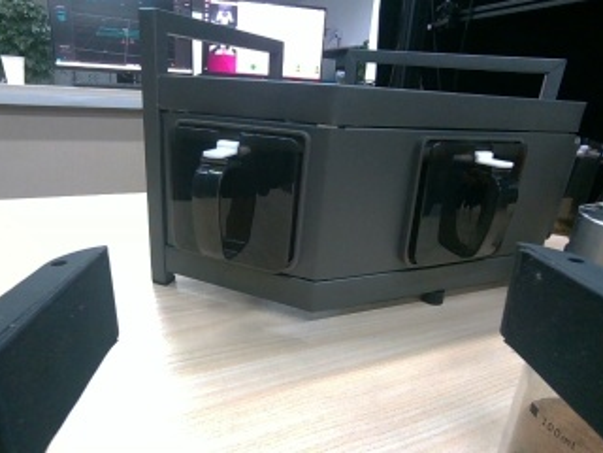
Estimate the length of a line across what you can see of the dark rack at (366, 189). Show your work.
True size ≈ 29.6 cm
Edges: (146, 149), (559, 199)
Apparent size = √((559 − 146)² + (199 − 149)²) = 416 px
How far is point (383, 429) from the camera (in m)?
0.17
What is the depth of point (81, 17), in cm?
186.2
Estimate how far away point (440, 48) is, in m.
1.47
